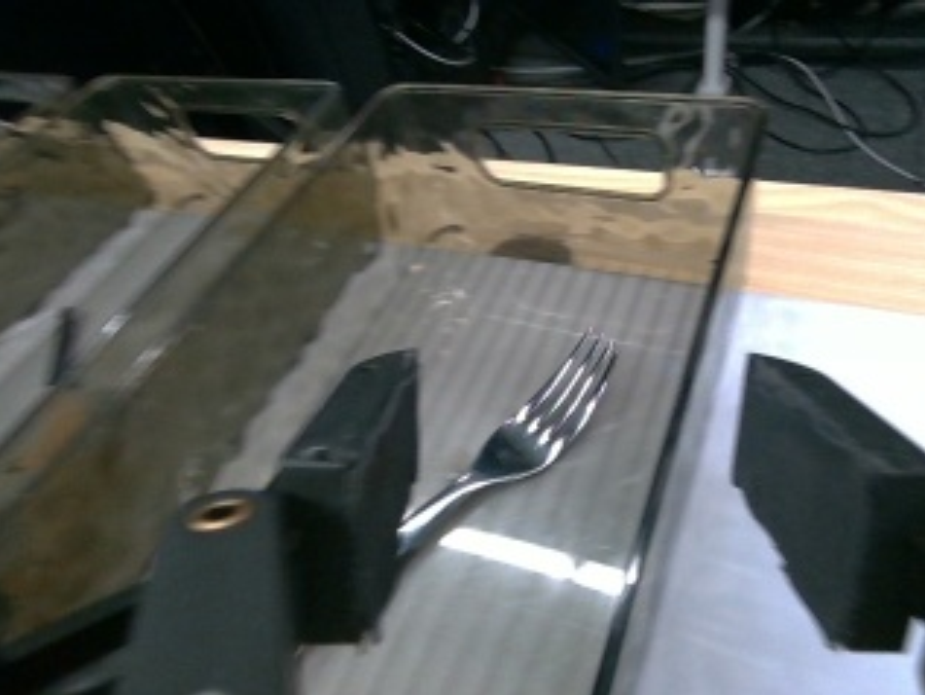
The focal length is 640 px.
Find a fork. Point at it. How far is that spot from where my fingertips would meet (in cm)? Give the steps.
Where the fingertips would meet: at (566, 387), depth ≈ 11.2 cm
Fork: at (526, 445), depth ≈ 23.0 cm
Forward = object depth − fingertip depth = 23.0 − 11.2 = 11.8 cm
Right of the fingertips ≈ -0.5 cm
Down from the fingertips ≈ 2.8 cm
Distance = √(forward² + right² + down²) = √(11.8² + (-0.5)² + 2.8²) = 12.1 cm
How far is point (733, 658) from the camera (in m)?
0.176
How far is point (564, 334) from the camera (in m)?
0.261
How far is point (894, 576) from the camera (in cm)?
7.0
